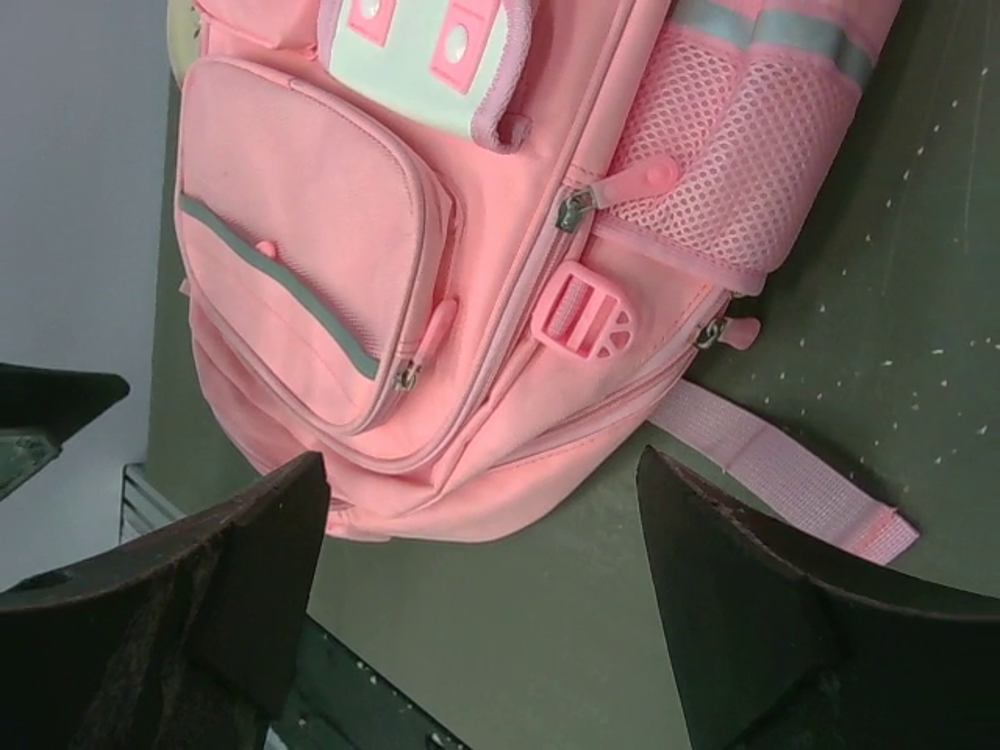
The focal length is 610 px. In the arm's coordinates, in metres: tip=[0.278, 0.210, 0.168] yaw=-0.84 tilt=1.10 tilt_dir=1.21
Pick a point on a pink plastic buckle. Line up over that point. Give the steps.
Pink plastic buckle: at (585, 319)
Going straight down, the gripper lands at: (719, 440)
Error right in the picture ≈ -0.028 m
Error up in the picture ≈ 0.047 m
Picture right, in the arm's axes = (cos(yaw), sin(yaw)) = (cos(-0.84), sin(-0.84)) = (0.667, -0.745)
Picture up, in the arm's axes = (-sin(yaw), cos(yaw)) = (0.745, 0.667)
Move = error right · picture right + error up · picture up = -0.028 · (0.667, -0.745) + 0.047 · (0.745, 0.667) = (0.016, 0.052) m
Target = tip + move = (0.278, 0.210) + (0.016, 0.052) = (0.294, 0.262) m
Distance to move = √(0.016² + 0.052²) = 0.054 m
Already lined up (within 0.02 m)? 0.054 ≥ 0.02, so no
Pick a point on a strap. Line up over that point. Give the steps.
Strap: at (800, 488)
Going straight down, the gripper lands at: (719, 440)
Error right in the picture ≈ 0.034 m
Error up in the picture ≈ -0.017 m
Picture right, in the arm's axes = (cos(yaw), sin(yaw)) = (cos(-0.84), sin(-0.84)) = (0.667, -0.745)
Picture up, in the arm's axes = (-sin(yaw), cos(yaw)) = (0.745, 0.667)
Move = error right · picture right + error up · picture up = 0.034 · (0.667, -0.745) + (-0.017) · (0.745, 0.667) = (0.010, -0.037) m
Target = tip + move = (0.278, 0.210) + (0.010, -0.037) = (0.288, 0.173) m
Distance to move = √(0.010² + (-0.037)²) = 0.038 m
Already lined up (within 0.02 m)? 0.038 ≥ 0.02, so no
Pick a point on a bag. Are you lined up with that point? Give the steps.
Bag: at (474, 222)
Going straight down, the gripper lands at: (719, 440)
Error right in the picture ≈ -0.065 m
Error up in the picture ≈ 0.086 m
Picture right, in the arm's axes = (cos(yaw), sin(yaw)) = (cos(-0.84), sin(-0.84)) = (0.667, -0.745)
Picture up, in the arm's axes = (-sin(yaw), cos(yaw)) = (0.745, 0.667)
Move = error right · picture right + error up · picture up = -0.065 · (0.667, -0.745) + 0.086 · (0.745, 0.667) = (0.021, 0.106) m
Target = tip + move = (0.278, 0.210) + (0.021, 0.106) = (0.299, 0.316) m
Distance to move = √(0.021² + 0.106²) = 0.108 m
Lined up (within 0.02 m)? 0.108 ≥ 0.02, so no
